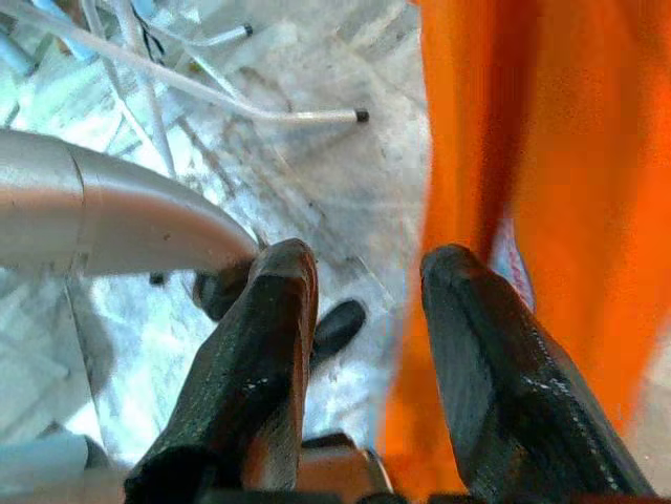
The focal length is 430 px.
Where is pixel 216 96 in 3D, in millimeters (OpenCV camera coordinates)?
(-218, -275, 766)

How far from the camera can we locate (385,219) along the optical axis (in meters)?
0.815

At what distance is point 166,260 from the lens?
34.8 cm

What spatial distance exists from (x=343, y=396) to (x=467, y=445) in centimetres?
68.7

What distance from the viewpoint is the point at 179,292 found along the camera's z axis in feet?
2.996

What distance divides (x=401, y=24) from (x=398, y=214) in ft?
1.670

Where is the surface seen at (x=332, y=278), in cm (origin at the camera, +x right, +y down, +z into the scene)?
(-0.7, 5.7, 80.3)

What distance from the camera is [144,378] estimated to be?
2.801ft

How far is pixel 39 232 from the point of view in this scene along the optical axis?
26.5 centimetres

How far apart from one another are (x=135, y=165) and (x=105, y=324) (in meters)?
0.753

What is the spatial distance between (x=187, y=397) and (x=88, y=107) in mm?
1536

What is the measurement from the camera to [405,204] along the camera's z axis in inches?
32.11

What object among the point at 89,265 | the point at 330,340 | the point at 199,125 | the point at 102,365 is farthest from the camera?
the point at 199,125

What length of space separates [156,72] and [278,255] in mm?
732

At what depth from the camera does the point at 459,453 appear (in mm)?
73

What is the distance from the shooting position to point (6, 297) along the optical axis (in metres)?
1.083

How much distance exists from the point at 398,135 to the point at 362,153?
8.4 centimetres

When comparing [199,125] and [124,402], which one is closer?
[124,402]

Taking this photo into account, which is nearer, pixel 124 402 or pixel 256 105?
pixel 124 402

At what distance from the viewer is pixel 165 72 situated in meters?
0.698

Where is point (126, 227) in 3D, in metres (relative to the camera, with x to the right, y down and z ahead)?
(-0.153, -0.015, 0.307)

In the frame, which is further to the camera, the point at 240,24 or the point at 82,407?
the point at 240,24

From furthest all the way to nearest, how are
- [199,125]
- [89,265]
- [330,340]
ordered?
1. [199,125]
2. [330,340]
3. [89,265]
